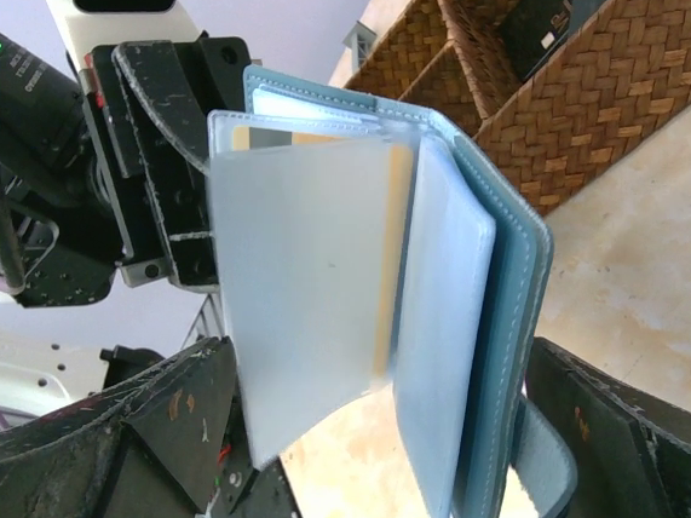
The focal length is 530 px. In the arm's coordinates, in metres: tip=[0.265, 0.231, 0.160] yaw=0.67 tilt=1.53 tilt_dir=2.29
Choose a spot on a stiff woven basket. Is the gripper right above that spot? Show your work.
Stiff woven basket: pixel (664, 41)
Spot straight below the gripper: (641, 454)
Gap right in the picture ~ 0.088 m
Gap up in the picture ~ 0.153 m
Picture right, in the arm's axes = (cos(yaw), sin(yaw)) = (cos(0.67), sin(0.67)) = (0.784, 0.621)
Picture up, in the arm's axes = (-sin(yaw), cos(yaw)) = (-0.621, 0.784)
Move = gap right * picture right + gap up * picture up = 0.088 * (0.784, 0.621) + 0.153 * (-0.621, 0.784) = (-0.026, 0.175) m
New position = tip + move = (0.265, 0.231) + (-0.026, 0.175) = (0.239, 0.406) m
Length of the move = sqrt((-0.026)**2 + 0.175**2) = 0.177 m
Lined up (within 0.02 m)? 0.177 >= 0.02, so no
